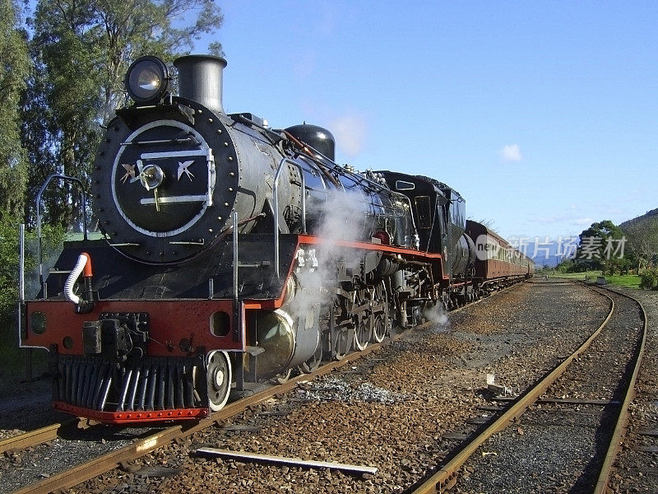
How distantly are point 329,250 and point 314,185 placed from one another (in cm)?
106

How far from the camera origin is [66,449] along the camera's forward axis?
5.27 m

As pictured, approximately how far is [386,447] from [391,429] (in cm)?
56

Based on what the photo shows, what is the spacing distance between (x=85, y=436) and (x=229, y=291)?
1824 millimetres

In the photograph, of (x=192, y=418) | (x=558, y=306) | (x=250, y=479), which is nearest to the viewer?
(x=250, y=479)

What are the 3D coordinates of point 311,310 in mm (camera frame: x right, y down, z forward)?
(-192, 693, 6797)

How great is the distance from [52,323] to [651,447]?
5.45 meters

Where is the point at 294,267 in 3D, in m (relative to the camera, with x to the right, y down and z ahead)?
(-0.34, 0.21, 6.25)

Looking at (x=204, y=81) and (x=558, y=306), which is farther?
(x=558, y=306)

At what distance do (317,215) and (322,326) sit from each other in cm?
140

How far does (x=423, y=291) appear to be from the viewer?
44.2 feet

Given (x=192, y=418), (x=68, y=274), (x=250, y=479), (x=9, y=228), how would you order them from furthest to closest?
1. (x=9, y=228)
2. (x=68, y=274)
3. (x=192, y=418)
4. (x=250, y=479)

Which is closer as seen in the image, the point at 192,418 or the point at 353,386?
the point at 192,418

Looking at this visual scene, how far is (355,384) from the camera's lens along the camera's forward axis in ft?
24.7

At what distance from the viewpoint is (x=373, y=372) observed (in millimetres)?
8289

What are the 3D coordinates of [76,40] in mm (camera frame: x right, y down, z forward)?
(-9242, -7554, 22922)

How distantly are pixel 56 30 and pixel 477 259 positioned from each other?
726 inches

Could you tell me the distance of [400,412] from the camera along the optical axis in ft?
20.5

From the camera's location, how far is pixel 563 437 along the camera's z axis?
546 centimetres

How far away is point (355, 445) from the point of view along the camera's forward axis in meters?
5.13

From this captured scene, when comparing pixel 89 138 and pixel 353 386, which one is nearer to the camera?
pixel 353 386

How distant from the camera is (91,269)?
6.37 meters

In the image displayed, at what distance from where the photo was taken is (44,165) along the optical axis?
23.5 metres
